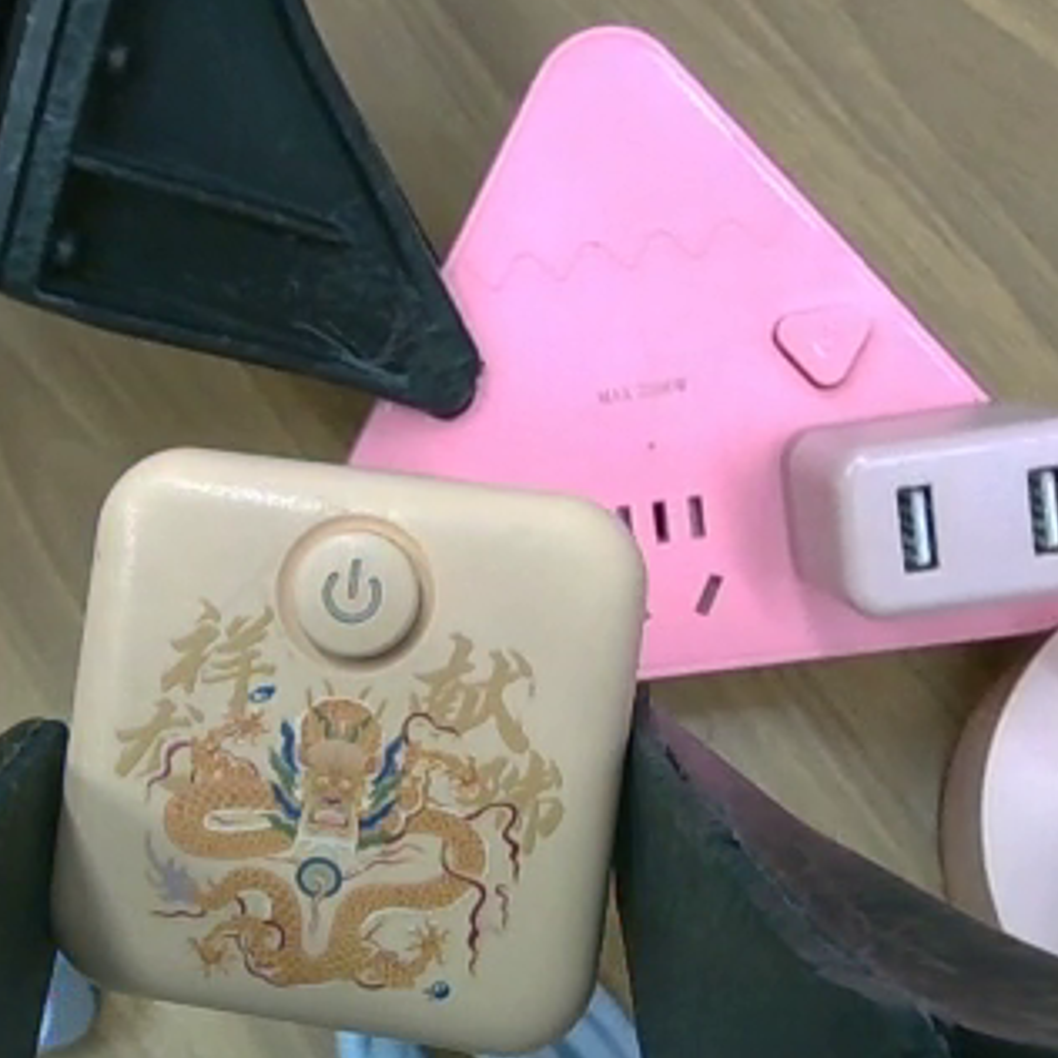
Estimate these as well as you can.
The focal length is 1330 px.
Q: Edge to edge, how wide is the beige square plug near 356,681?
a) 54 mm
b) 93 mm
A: a
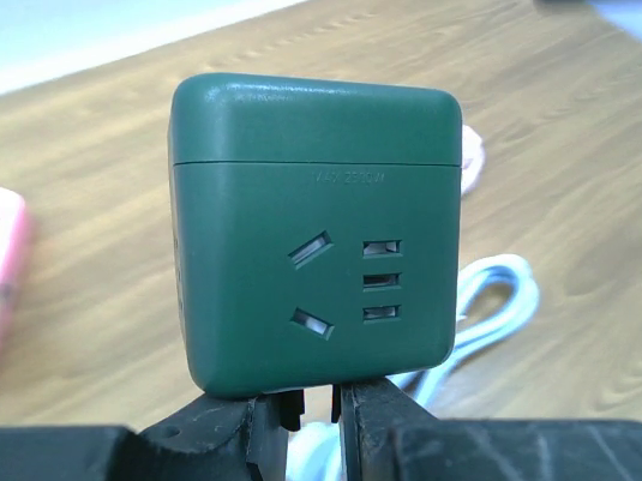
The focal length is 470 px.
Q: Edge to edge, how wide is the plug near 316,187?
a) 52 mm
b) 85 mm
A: a
